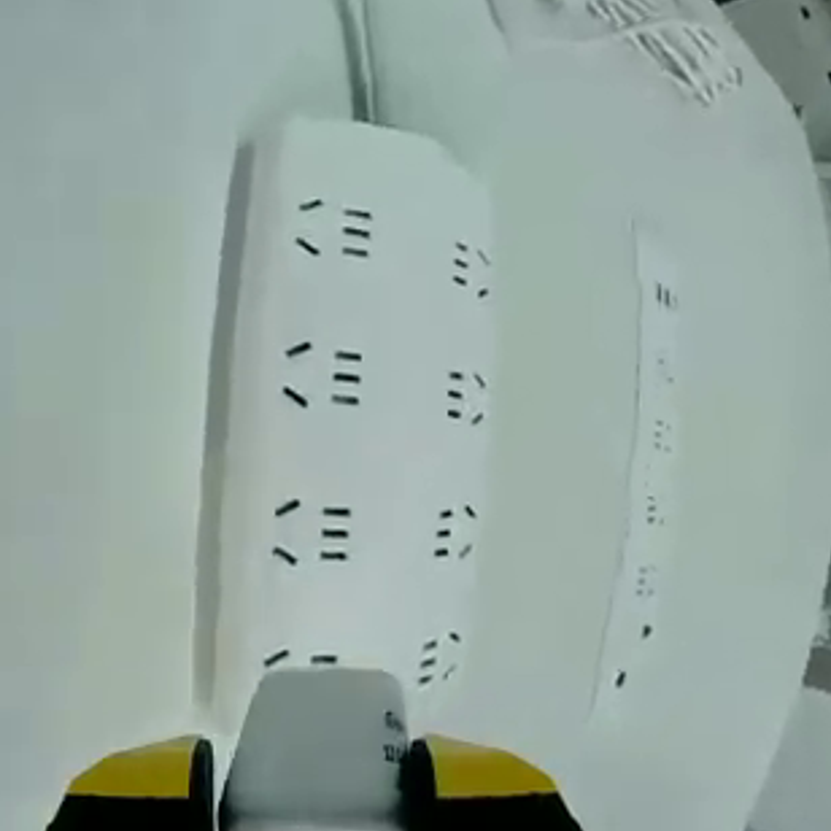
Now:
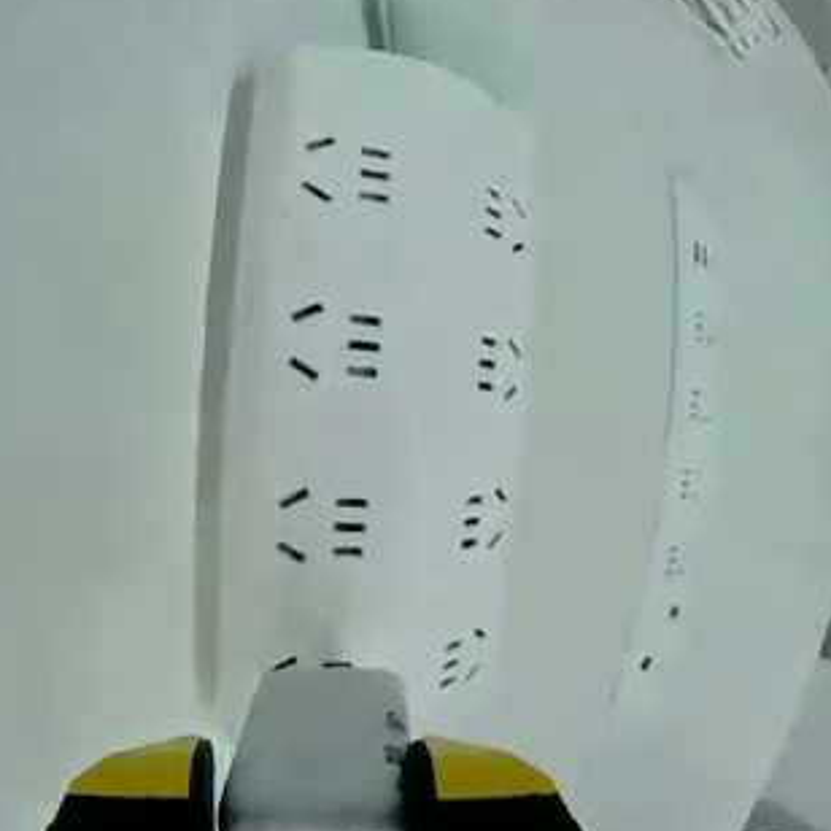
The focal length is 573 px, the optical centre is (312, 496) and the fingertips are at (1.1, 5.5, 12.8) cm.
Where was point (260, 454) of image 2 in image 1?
[258, 471]
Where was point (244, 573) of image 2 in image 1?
[243, 578]
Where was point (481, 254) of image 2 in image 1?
[450, 300]
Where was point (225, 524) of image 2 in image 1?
[225, 533]
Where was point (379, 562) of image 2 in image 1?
[360, 566]
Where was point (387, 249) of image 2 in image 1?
[367, 296]
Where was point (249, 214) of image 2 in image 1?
[249, 265]
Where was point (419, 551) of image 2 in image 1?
[397, 558]
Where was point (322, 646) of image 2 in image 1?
[310, 643]
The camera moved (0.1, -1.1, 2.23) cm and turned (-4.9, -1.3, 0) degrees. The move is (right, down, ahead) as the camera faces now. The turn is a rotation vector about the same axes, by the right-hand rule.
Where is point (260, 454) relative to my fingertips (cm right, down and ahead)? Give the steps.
Match in image 1: (258, 471)
Lens distortion: small
Without the rotation = (258, 471) rotated by (4.9, 1.3, 0) degrees = (271, 422)
Parallax in y = 422 − 454 = -32 px
Pixels from centre = 422 − 496 = -74 px
Depth = (focal length × move down − pixels from centre × move ahead) / parallax = (573 × (-1.1) − (-74) × 2.23) / (-32) = (-630.3 − (-165.02)) / (-32) = -465.28 / (-32) = 14.5 cm
Right of the camera = (x − centre x) × depth / focal length = (260 − 312) × 14.5 / 573 = -1.3 cm
Down from the camera = (y − centre y) × depth / focal length = (454 − 496) × 14.5 / 573 = -1.1 cm
Offset = (right, down, depth) − fingertips = (-1.3, -1.1, 14.5) − (1.1, 5.5, 12.8) = (-2.4, -6.6, 1.7) cm
Between the fingers? no
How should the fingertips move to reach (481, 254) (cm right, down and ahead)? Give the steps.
Match in image 1: (450, 300)
Lens distortion: too large to triangulate
Estimated depth ≈ 14.4 cm
Right of the camera ≈ 4.7 cm
Down from the camera ≈ -6.7 cm
Offset = (right, down, depth) − fingertips = (4.7, -6.7, 14.4) − (1.1, 5.5, 12.8) = (3.6, -12.2, 1.6) cm
Between the fingers? no
